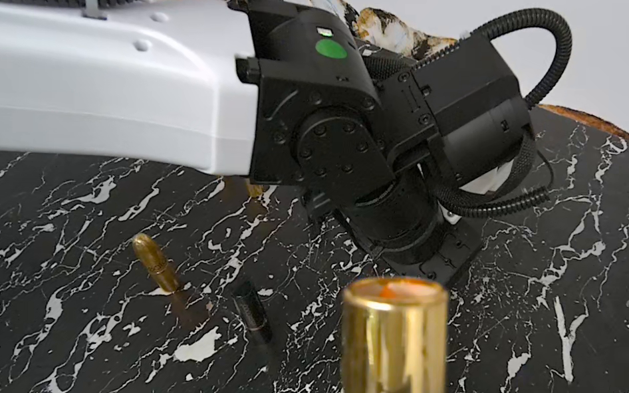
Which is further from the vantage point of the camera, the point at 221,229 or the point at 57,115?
the point at 221,229

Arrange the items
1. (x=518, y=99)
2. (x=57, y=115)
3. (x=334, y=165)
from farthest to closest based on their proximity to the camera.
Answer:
1. (x=518, y=99)
2. (x=334, y=165)
3. (x=57, y=115)

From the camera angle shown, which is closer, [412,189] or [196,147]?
[196,147]

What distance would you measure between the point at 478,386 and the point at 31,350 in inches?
15.69

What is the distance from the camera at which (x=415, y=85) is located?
24.3 centimetres

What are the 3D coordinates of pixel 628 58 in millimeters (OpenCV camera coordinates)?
(382, -157, 495)

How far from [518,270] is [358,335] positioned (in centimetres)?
41.4

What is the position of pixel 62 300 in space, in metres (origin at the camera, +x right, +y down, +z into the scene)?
(-0.234, 0.096, 0.475)

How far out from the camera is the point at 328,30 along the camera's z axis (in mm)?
229

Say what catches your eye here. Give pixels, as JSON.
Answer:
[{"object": "gold lipstick tube", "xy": [392, 386]}]

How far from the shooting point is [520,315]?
15.37 inches

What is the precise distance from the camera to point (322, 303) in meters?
0.431

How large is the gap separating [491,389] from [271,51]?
1.002ft

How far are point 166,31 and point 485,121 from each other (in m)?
0.157

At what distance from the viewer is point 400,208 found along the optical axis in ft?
0.820

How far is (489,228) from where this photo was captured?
459 millimetres

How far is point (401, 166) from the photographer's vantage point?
232 mm

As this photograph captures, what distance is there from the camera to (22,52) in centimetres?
17.2
